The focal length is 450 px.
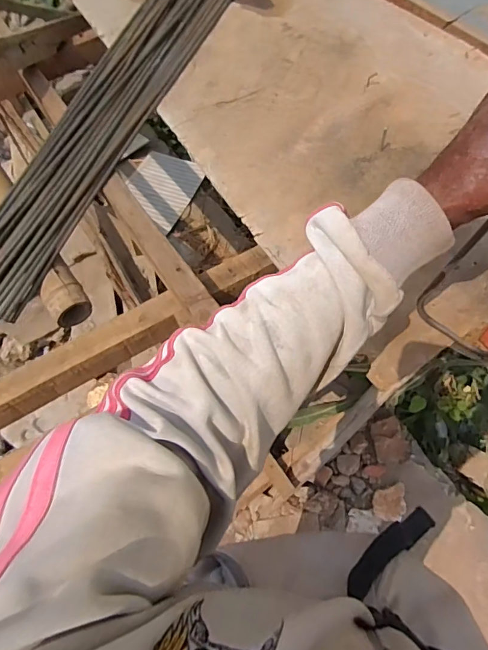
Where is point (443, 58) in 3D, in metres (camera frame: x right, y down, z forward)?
(0.330, -0.440, 0.668)

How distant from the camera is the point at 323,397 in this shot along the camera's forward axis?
1.473 metres

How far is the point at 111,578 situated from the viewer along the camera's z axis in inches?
8.06

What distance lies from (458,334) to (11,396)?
0.528m

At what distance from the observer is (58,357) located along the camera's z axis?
58.6 centimetres

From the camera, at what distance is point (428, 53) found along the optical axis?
0.675 metres

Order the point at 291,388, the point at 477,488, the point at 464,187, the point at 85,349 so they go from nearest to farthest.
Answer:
the point at 464,187, the point at 291,388, the point at 85,349, the point at 477,488

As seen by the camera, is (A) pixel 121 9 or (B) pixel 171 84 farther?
(A) pixel 121 9

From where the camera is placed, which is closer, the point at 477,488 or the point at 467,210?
the point at 467,210

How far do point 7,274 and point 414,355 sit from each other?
0.515m

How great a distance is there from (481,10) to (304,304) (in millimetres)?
793

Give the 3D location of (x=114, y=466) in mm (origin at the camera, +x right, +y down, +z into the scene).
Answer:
(-71, 76, 265)

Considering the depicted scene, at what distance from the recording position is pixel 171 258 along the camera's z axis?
0.582 m

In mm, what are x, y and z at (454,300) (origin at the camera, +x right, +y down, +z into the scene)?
(242, -30, 500)

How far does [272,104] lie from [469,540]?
1.258 m

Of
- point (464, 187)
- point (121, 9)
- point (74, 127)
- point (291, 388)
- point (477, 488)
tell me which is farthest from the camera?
point (477, 488)

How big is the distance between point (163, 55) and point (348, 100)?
1.124ft

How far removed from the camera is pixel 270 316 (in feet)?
0.962

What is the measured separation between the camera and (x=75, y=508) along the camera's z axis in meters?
0.249

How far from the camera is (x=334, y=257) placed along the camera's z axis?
0.285 meters

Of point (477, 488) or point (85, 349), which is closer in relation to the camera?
point (85, 349)

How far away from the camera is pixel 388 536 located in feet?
1.430

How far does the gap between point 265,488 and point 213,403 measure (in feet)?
3.730
